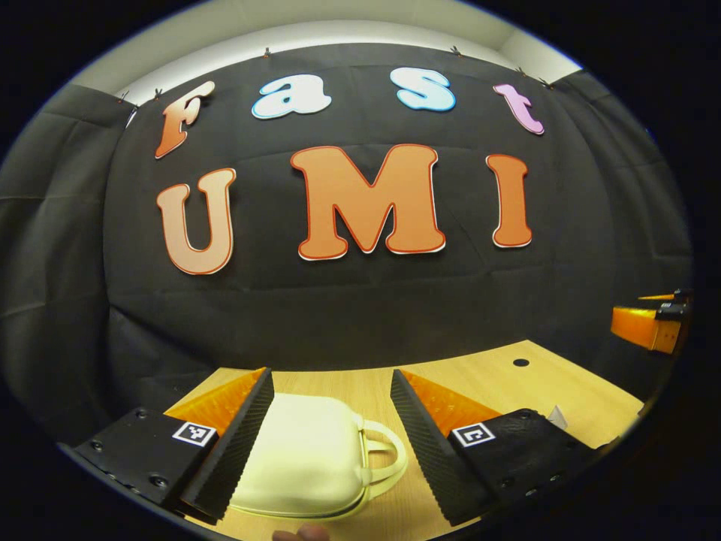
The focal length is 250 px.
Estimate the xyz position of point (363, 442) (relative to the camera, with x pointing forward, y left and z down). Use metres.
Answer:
(0.328, -0.018, 0.350)

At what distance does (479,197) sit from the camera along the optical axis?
1.996ft

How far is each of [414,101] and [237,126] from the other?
52.3cm

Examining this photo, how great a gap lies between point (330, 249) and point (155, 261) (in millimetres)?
575

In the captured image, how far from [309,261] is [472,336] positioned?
0.571 meters

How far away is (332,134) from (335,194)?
0.200 meters

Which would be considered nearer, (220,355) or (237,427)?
(237,427)

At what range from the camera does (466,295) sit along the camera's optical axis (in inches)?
26.21

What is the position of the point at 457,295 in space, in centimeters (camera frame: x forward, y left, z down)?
(66.3, -28.5, 8.1)

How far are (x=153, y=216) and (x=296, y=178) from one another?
504 millimetres

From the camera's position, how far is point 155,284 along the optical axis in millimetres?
568

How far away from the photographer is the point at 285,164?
0.566 meters

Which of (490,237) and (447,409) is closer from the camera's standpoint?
(447,409)

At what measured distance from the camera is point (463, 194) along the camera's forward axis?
0.605 metres

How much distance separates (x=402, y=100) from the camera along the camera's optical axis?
511 mm

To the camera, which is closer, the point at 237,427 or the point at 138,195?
the point at 237,427

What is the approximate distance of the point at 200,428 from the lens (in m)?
0.055

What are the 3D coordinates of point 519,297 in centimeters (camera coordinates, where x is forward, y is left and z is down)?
(68.4, -54.3, 9.7)

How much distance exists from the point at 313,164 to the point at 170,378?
915mm

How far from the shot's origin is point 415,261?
2.097 feet

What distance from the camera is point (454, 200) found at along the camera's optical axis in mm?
609
